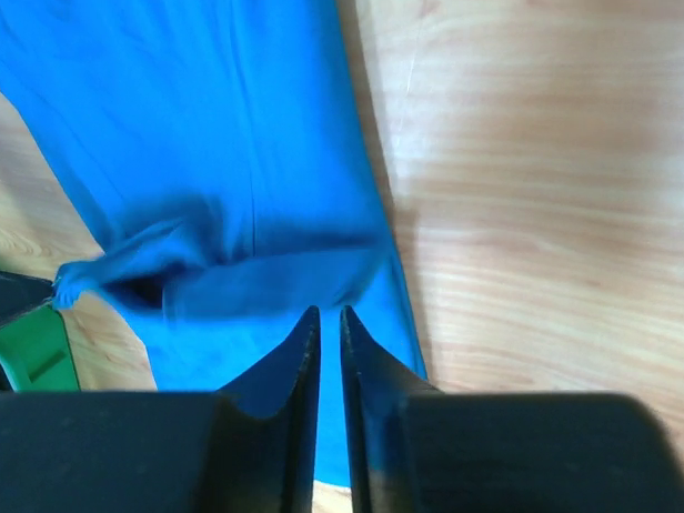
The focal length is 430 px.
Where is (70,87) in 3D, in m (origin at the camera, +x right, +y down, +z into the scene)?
(-0.140, -0.087, 0.216)

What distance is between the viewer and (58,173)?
0.856 feet

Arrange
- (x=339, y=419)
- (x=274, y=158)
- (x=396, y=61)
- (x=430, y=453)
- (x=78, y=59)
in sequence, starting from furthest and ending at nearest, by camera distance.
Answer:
(x=339, y=419)
(x=78, y=59)
(x=274, y=158)
(x=396, y=61)
(x=430, y=453)

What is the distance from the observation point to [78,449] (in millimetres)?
31

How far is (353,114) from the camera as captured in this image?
15.7 centimetres

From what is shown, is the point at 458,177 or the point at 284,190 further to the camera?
the point at 284,190

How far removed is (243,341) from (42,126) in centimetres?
17.2

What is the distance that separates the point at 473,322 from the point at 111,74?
0.669ft

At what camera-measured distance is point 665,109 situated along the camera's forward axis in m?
0.118

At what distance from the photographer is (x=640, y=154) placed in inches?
4.98

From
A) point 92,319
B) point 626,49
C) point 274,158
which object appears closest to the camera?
point 626,49

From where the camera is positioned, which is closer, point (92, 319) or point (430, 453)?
point (430, 453)

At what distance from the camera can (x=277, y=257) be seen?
0.673 ft

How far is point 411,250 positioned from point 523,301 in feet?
0.159

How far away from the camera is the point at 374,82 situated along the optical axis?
150mm

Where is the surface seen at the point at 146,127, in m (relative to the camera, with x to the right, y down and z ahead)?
(-0.097, -0.064, 0.209)

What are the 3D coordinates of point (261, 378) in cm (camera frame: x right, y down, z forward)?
(-1.6, 2.4, 8.4)

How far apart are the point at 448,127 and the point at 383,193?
38 millimetres

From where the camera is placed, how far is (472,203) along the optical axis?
0.519 ft

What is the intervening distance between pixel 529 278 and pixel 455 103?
7.1 cm

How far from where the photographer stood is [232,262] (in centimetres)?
22.3

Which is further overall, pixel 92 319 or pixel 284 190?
pixel 92 319

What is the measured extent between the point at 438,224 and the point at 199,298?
12.9 cm
